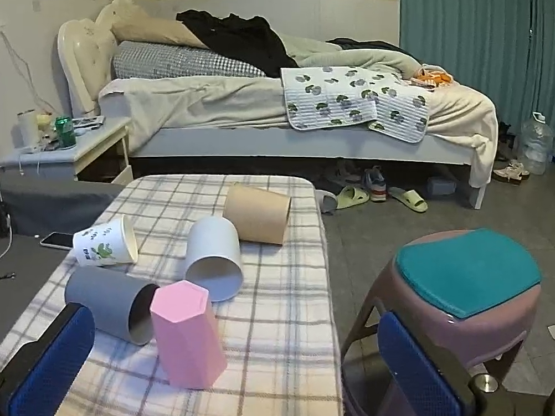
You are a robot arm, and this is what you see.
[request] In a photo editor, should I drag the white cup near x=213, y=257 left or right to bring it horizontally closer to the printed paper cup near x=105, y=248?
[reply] left
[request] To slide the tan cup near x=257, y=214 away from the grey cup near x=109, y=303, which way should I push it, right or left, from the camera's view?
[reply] right
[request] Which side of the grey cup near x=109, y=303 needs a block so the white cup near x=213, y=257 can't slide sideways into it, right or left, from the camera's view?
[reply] right
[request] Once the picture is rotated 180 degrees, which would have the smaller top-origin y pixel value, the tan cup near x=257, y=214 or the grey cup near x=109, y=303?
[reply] the grey cup
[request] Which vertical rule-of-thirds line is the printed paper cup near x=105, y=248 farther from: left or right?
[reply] right
